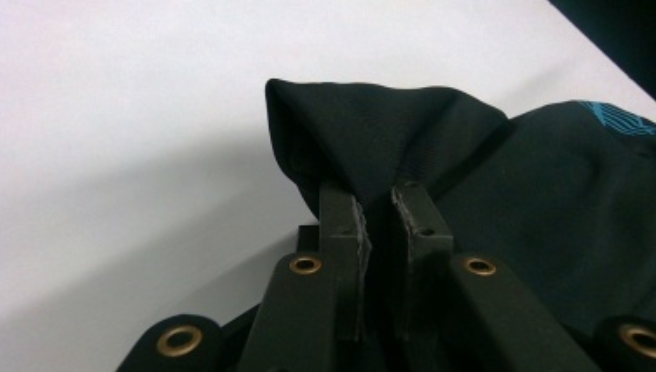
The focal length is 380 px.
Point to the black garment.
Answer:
[522, 199]

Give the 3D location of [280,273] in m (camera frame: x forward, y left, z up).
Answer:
(0.069, 0.009, -0.016)

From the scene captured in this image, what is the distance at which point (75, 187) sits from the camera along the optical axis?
5.93 inches

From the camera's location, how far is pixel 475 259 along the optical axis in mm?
73

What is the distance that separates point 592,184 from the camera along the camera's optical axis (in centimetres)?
15.4

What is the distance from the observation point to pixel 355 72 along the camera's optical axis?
9.77 inches

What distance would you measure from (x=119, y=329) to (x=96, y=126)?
0.287 ft

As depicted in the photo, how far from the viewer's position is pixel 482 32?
342 millimetres

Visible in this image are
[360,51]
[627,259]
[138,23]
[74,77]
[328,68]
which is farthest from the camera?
[360,51]

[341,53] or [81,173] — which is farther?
[341,53]

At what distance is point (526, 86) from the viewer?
1.057ft

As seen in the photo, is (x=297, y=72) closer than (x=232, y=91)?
No

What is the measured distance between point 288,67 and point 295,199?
0.090 m

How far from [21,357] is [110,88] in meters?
0.115

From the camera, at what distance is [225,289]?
0.501 feet

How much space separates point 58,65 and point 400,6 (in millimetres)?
248

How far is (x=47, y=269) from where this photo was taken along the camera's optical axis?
134 mm

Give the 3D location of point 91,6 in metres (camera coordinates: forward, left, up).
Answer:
(0.197, 0.123, 0.094)
